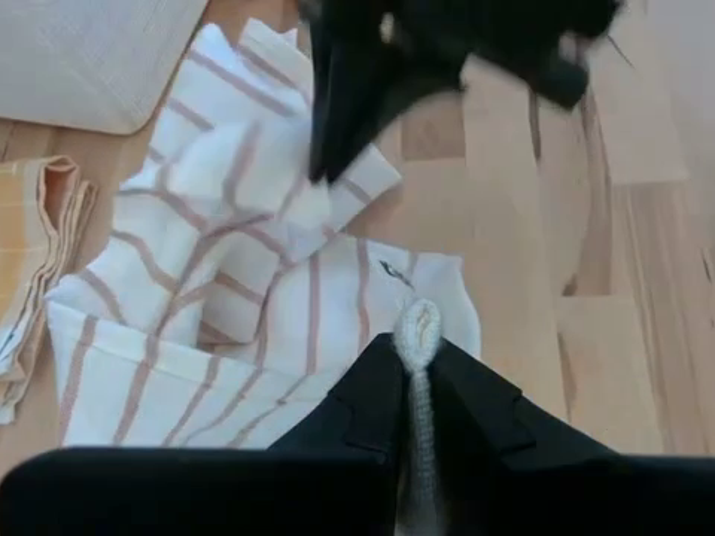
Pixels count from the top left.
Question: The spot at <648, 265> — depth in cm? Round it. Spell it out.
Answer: Twenty-eight centimetres

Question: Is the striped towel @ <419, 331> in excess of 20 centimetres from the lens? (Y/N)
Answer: N

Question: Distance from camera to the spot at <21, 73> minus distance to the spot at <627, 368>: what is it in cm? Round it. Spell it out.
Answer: Seven centimetres

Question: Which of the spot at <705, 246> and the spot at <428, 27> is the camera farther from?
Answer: The spot at <705, 246>

